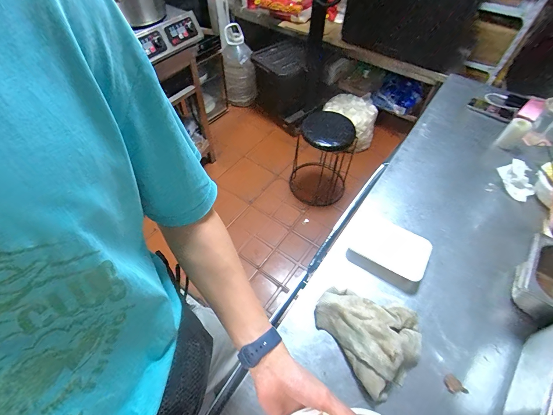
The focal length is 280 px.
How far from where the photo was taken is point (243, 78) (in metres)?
2.05

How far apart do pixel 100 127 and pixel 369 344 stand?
1.699ft

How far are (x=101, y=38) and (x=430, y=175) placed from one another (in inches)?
32.68

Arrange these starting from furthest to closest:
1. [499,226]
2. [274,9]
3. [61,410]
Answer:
[274,9], [499,226], [61,410]

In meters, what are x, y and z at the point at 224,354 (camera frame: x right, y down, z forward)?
(-0.120, 0.342, 0.651)

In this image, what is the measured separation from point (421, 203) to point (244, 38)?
1.88 meters

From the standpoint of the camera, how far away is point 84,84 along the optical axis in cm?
19.8

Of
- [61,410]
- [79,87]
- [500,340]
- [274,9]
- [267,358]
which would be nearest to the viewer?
[79,87]

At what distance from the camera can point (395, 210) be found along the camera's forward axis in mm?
728

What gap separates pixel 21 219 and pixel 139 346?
7.63 inches

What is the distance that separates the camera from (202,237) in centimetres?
37.9

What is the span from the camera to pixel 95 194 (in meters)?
0.21

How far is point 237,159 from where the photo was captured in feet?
6.61

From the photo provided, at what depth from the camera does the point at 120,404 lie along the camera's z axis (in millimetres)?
281

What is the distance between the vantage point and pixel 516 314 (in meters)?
0.59

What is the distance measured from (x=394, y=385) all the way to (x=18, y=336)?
540 millimetres

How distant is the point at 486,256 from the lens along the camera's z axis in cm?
66.0

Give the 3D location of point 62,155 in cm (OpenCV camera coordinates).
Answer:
(-14.3, -3.5, 18.6)

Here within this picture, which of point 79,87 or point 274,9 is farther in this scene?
point 274,9

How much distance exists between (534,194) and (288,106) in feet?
5.29

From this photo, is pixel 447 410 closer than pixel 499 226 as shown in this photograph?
Yes

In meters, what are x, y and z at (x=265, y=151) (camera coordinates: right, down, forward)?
(-0.079, -0.420, 2.087)
